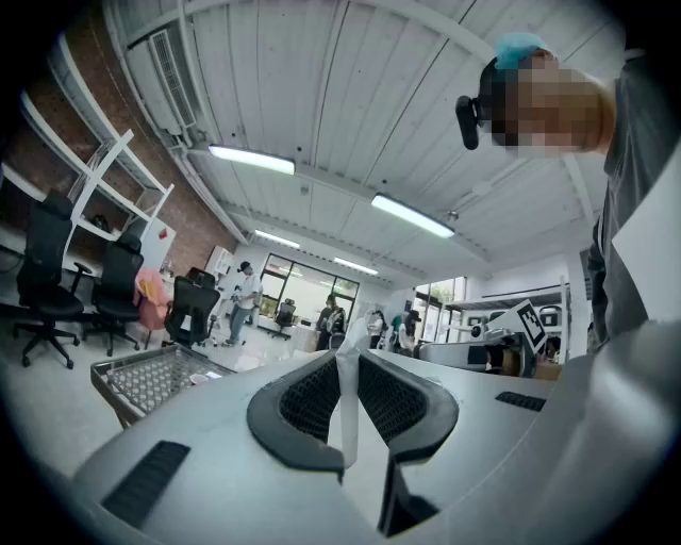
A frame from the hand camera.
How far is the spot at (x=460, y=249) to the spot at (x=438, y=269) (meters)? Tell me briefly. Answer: 1.20 meters
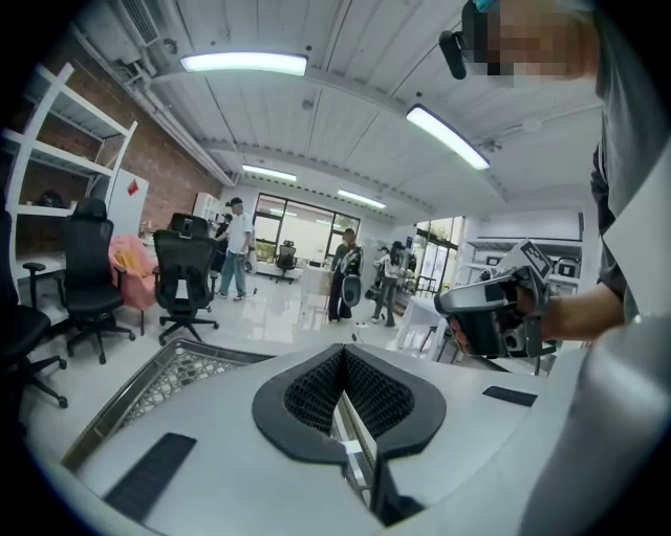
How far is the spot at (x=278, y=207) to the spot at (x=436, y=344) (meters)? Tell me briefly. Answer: 4.95 meters
